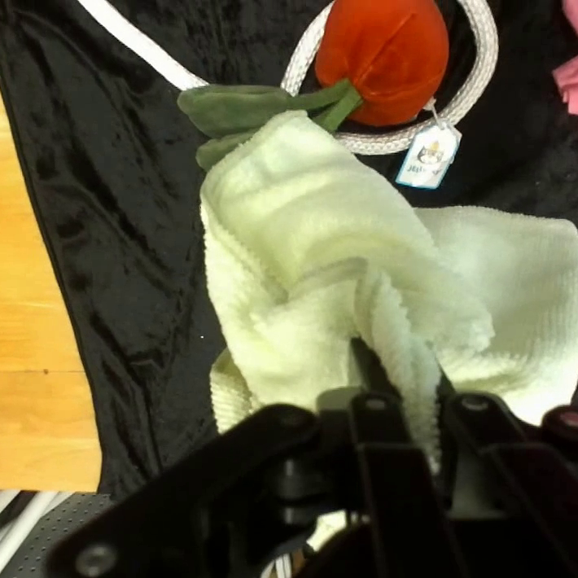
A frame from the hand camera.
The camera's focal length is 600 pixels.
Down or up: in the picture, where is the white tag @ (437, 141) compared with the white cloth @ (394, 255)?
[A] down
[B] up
[B] up
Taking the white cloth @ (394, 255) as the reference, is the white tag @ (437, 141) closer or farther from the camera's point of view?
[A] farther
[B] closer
[A] farther
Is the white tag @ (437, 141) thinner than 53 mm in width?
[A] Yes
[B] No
[A] Yes
